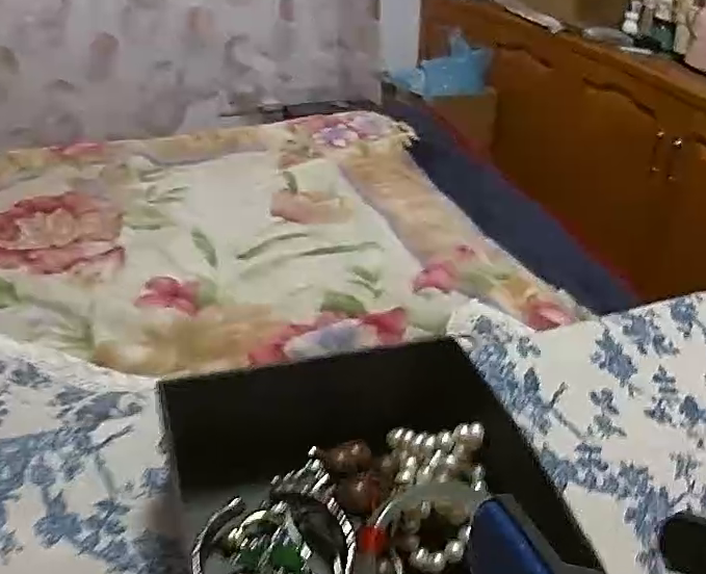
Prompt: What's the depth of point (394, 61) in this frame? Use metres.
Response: Maybe 2.260 m.

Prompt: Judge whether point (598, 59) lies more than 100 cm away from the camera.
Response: Yes

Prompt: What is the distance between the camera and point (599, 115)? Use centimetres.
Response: Somewhere near 158.2 cm.

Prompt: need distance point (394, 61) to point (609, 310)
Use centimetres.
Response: I'd say 159.3 cm.

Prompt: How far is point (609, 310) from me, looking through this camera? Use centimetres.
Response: About 93.2 cm from the camera.

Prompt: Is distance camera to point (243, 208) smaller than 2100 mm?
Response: Yes

